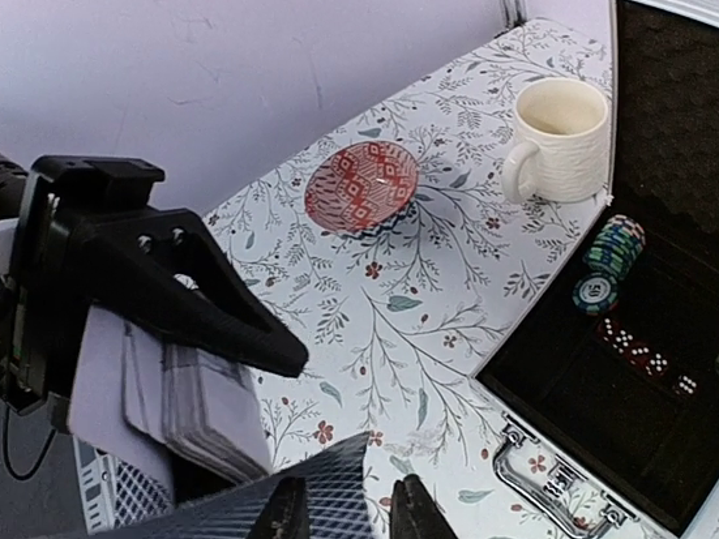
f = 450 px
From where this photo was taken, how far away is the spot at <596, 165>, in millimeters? About 363 mm from the camera.
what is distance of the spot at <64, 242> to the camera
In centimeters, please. Its depth is about 11.0 cm.
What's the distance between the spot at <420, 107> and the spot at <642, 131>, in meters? That's roughly 0.326 m.
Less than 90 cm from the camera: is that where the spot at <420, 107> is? yes
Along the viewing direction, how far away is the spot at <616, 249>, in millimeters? It's roughly 316 mm from the lens.
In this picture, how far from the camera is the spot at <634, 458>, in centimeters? Roughly 25.6 cm from the viewpoint.
